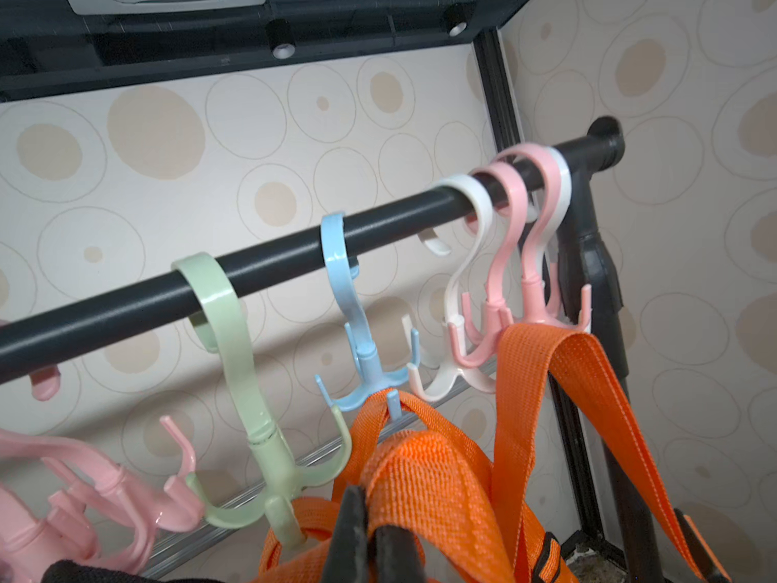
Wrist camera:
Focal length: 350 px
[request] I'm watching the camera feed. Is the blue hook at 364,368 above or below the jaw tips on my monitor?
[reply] In the picture, the blue hook at 364,368 is above the jaw tips.
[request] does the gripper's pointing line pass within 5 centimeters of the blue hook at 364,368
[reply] yes
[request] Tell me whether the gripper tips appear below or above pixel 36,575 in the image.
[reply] The gripper tips appear above pixel 36,575 in the image.
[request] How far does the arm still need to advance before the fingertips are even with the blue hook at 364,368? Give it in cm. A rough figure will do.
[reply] 9 centimeters ahead.
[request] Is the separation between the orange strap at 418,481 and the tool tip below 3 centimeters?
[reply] yes
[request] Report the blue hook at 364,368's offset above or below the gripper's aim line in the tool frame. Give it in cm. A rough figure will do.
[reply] The gripper should go 3 centimeters down.
